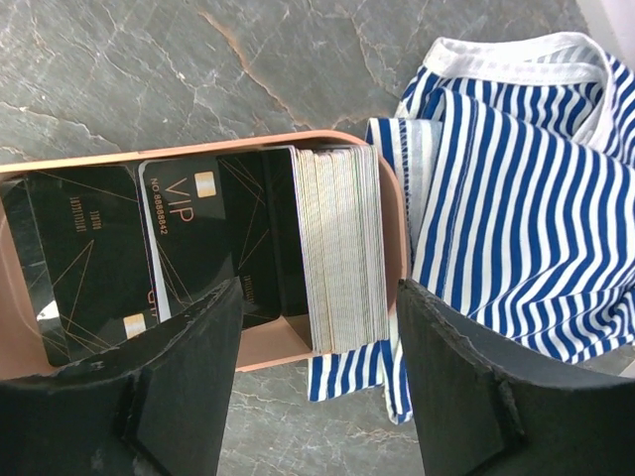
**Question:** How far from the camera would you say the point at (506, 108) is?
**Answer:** It's roughly 9.6 in from the lens.

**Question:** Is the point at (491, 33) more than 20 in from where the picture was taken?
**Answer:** nope

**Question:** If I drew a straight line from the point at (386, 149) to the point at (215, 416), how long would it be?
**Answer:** Close to 5.6 in.

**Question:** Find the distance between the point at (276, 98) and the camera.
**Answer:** Roughly 8.5 in from the viewpoint.

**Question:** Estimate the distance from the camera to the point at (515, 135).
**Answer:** About 8.3 in.

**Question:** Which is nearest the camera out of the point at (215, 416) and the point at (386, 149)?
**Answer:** It's the point at (215, 416).

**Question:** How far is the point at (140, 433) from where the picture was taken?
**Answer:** 2.6 in from the camera.

